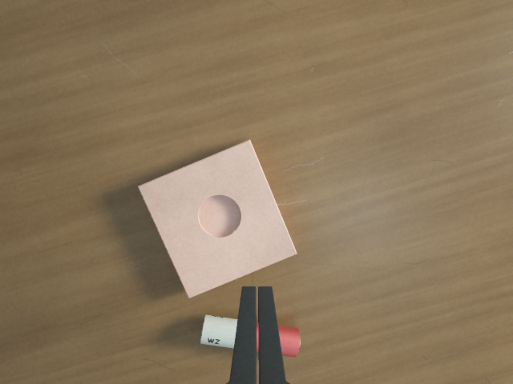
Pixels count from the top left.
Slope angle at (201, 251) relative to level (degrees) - 0°
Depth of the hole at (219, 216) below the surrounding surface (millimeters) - 4 mm
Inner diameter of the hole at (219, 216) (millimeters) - 21 mm
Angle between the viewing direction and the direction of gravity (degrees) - 6°
